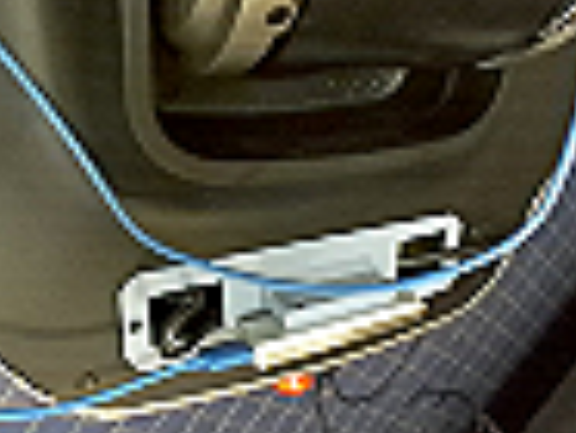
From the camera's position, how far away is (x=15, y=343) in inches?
9.52

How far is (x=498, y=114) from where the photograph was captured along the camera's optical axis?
32.1cm

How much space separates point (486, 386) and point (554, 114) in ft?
2.984

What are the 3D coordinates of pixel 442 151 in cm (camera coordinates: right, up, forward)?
(8.5, 3.5, 30.9)

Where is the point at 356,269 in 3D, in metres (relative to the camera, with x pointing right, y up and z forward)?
(0.040, -0.031, 0.327)

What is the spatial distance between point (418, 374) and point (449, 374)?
9.1 centimetres

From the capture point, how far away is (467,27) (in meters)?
0.226

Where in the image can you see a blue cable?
(238, 275)

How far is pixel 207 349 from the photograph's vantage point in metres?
0.281

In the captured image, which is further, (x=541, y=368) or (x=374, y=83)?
(x=541, y=368)

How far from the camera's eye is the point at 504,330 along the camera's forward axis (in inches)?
43.62

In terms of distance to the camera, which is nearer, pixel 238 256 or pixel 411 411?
pixel 238 256

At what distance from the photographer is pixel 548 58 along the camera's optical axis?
0.360m

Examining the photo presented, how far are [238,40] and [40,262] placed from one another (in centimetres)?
13.2

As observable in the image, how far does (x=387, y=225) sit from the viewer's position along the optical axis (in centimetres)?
33.9

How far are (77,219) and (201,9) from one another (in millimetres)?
111

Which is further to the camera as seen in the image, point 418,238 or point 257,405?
point 257,405

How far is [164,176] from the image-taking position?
251mm
